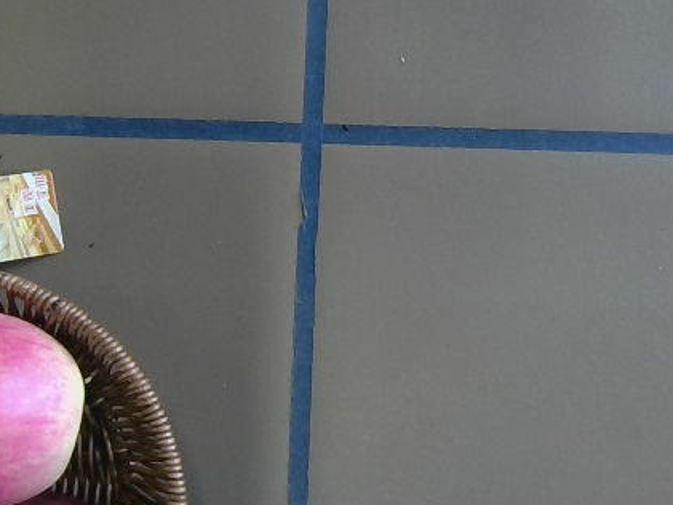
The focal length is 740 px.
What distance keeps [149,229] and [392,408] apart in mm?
152

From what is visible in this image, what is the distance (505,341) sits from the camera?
36.9cm

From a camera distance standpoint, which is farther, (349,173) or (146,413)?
(349,173)

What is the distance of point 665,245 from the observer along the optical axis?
14.27 inches

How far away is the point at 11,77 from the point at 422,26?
209mm

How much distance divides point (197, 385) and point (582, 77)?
24.5 cm

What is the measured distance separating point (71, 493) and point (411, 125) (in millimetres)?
245

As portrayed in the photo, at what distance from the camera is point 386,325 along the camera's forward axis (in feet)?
1.217

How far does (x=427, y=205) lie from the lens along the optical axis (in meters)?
0.366

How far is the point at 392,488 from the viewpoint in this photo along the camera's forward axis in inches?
14.78

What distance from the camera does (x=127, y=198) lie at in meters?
0.372

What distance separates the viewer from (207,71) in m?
0.368

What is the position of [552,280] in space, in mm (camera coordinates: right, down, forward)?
(107, 14, 366)

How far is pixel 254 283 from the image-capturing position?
372 mm

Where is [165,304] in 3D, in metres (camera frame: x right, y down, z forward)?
(-0.086, 0.026, 0.374)

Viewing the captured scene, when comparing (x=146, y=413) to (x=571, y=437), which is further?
(x=571, y=437)

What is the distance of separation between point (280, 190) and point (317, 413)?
113 millimetres

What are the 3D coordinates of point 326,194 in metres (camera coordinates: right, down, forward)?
(-0.005, -0.029, 0.369)

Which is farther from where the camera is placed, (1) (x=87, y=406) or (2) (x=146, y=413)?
(1) (x=87, y=406)

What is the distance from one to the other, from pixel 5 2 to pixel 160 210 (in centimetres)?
13.2

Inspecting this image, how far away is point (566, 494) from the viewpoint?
0.372 meters
